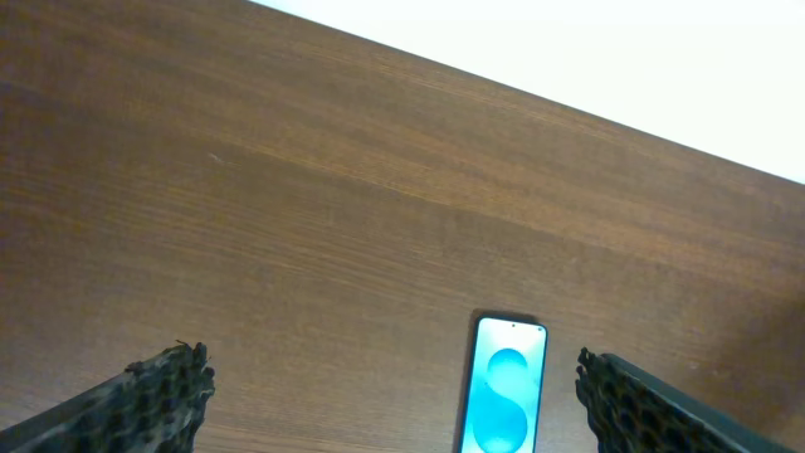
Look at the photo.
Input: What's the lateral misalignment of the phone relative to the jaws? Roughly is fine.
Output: Right: 9 centimeters
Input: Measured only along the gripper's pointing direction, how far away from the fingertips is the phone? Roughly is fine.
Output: 21 centimeters
